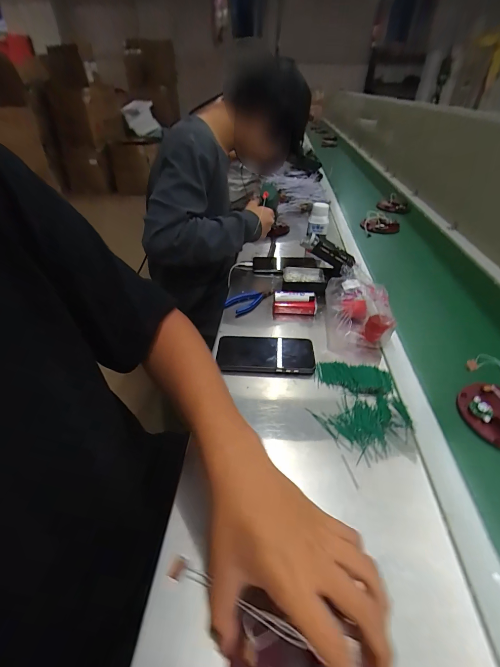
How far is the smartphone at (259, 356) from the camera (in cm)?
53.2
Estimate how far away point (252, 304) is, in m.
0.670
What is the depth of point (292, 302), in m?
0.628
